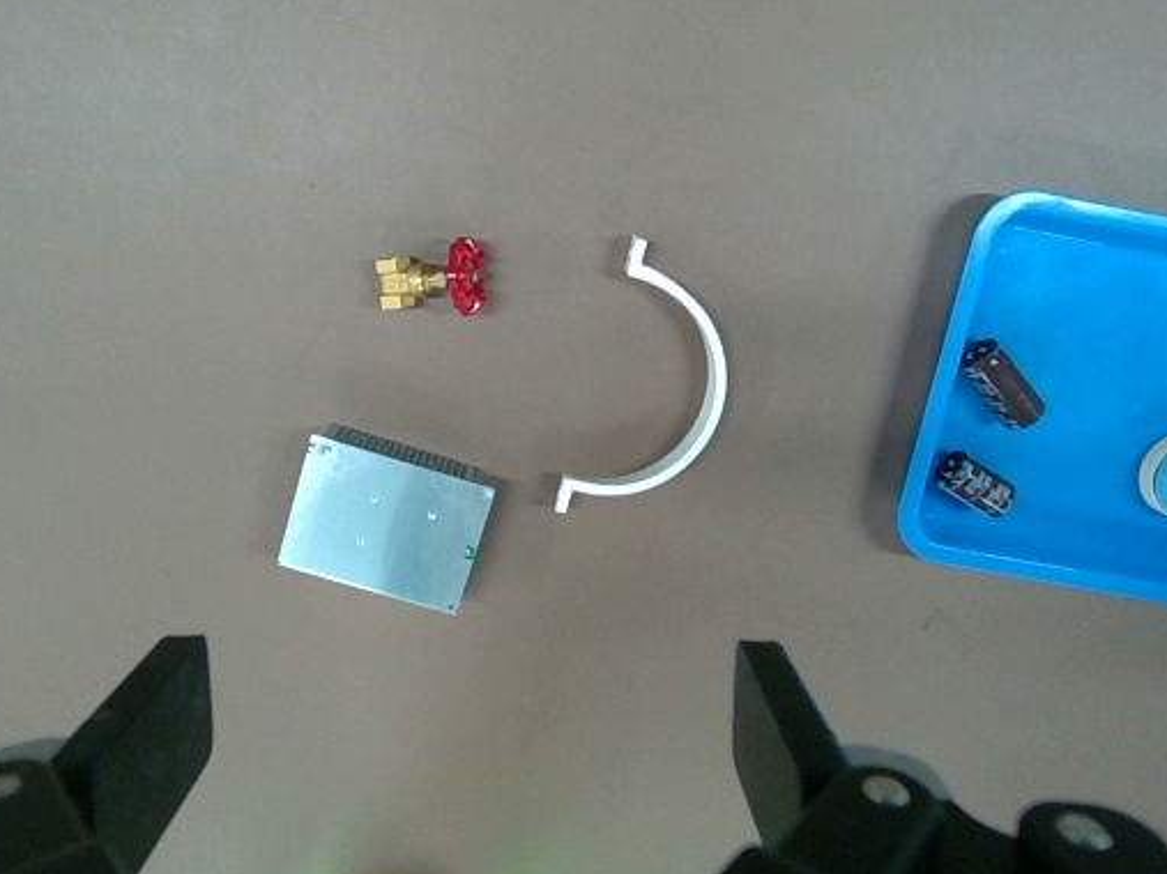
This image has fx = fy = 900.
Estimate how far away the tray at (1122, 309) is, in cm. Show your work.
Physical size ≈ 26.4 cm
Opposite edges: (1073, 586), (1140, 212)
Size in the image = √((1140 − 1073)² + (586 − 212)²) = 380 px
Depth = focal length × physical size ÷ size in the image = 900 × 26.4 ÷ 380 = 62.5 cm
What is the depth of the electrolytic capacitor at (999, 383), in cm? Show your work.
Physical size ≈ 6.9 cm
Opposite edges: (970, 345), (1032, 425)
Size in the image = √((1032 − 970)² + (425 − 345)²) = 101 px
Depth = focal length × physical size ÷ size in the image = 900 × 6.9 ÷ 101 = 61.5 cm
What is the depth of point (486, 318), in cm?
62.3
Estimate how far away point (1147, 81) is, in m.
0.597
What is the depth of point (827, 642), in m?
0.669
